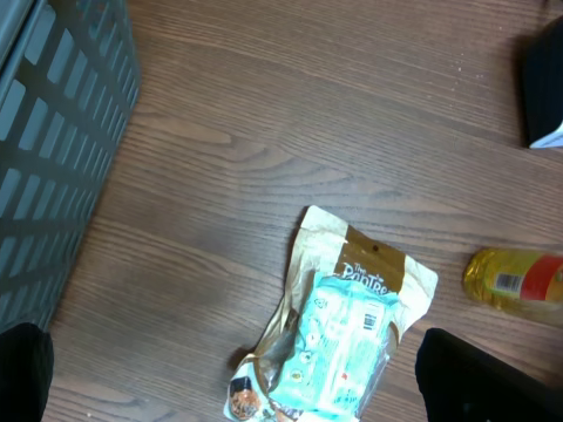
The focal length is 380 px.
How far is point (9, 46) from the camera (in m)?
0.14
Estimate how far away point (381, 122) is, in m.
0.40
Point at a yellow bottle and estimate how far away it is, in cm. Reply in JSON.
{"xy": [537, 285], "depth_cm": 31.1}
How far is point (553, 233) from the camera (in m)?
0.40
